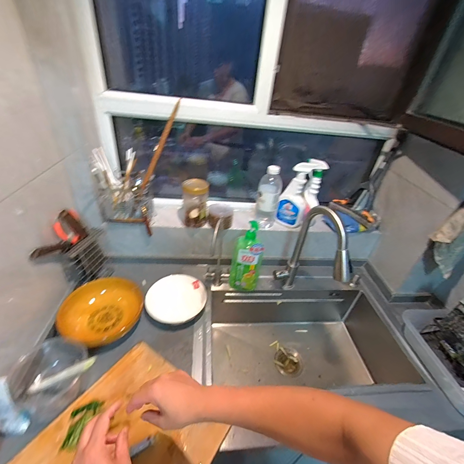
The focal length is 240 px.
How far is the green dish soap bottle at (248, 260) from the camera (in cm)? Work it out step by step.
Edges: (255, 220), (240, 290)
Physical size ≈ 26.1 cm
Size in the image = sqrt((255 - 240)^2 + (290 - 220)^2) = 72 px
Distance = focal length * physical size / size in the image = 240 * 26.1 / 72 = 87.0 cm
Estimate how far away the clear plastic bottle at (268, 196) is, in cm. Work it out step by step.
Edges: (276, 165), (260, 228)
Physical size ≈ 25.4 cm
Size in the image = sqrt((276 - 260)^2 + (228 - 165)^2) = 65 px
Distance = focal length * physical size / size in the image = 240 * 25.4 / 65 = 93.8 cm
